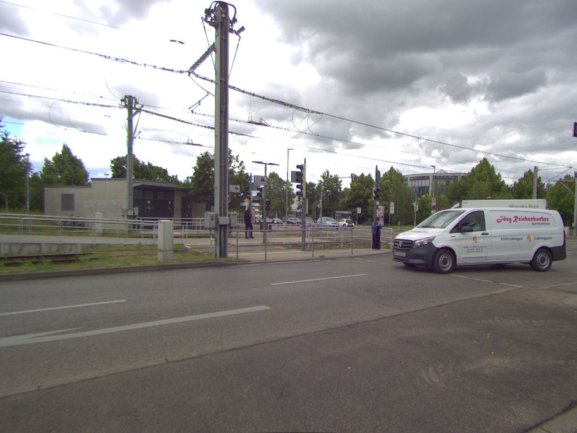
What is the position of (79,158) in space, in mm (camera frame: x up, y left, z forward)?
(6597, 24821, 43065)

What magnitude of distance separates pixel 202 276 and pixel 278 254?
4.83m

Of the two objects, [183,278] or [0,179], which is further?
[0,179]

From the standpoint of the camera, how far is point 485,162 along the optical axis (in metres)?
65.9

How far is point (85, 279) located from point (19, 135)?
25723mm

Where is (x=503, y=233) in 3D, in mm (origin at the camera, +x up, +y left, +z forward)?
(-473, -6377, 10353)

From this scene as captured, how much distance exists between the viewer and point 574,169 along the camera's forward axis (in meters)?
45.8

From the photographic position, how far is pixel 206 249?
44.1 feet

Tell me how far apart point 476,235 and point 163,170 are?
194ft

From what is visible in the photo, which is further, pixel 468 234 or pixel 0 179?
pixel 0 179

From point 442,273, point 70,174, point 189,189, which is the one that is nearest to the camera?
point 442,273

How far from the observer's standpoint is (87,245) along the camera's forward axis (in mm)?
14851

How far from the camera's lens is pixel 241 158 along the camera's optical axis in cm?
3440

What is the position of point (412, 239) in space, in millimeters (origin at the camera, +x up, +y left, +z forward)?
(-659, -3747, 10593)

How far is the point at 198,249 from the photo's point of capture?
14.6 meters

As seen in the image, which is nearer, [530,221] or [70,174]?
[530,221]

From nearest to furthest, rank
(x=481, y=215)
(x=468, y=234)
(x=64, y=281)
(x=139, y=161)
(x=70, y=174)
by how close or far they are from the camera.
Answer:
(x=64, y=281)
(x=468, y=234)
(x=481, y=215)
(x=70, y=174)
(x=139, y=161)

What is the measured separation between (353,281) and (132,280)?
4.92 metres

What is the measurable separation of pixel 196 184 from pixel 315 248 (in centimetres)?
1995

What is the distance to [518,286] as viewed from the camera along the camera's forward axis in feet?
22.6

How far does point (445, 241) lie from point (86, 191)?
28.0 meters

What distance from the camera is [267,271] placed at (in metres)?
9.29

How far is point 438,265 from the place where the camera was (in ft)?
35.9
